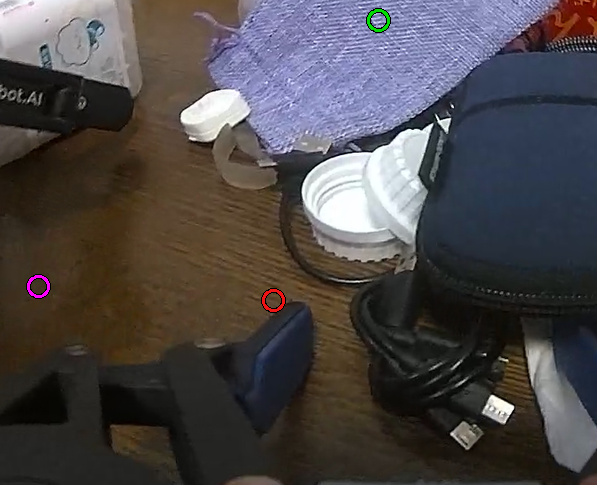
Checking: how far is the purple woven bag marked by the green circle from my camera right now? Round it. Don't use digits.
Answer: Twenty-five centimetres.
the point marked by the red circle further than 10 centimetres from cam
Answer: Yes.
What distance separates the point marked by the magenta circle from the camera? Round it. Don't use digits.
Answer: Twenty centimetres.
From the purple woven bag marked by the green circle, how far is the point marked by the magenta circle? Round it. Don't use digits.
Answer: Seventeen centimetres.
